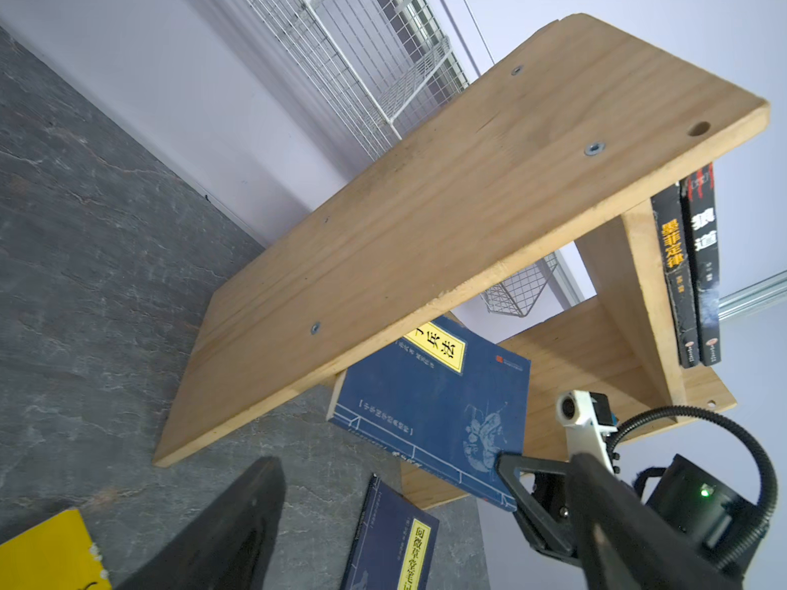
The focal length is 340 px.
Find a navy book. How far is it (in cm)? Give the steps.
Position in the image: (430, 398)
Edge pixels: (415, 465), (481, 337)
Apparent size = sqrt((481 - 415)^2 + (465 - 337)^2) = 144 px
Physical size ≈ 13.5 cm
Distance from the camera = focal length * physical size / apparent size = 340 * 13.5 / 144 = 31.9 cm
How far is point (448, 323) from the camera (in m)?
0.342
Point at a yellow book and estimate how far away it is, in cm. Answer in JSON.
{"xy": [52, 557], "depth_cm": 23.1}
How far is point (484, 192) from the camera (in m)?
0.225
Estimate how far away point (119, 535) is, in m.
0.272
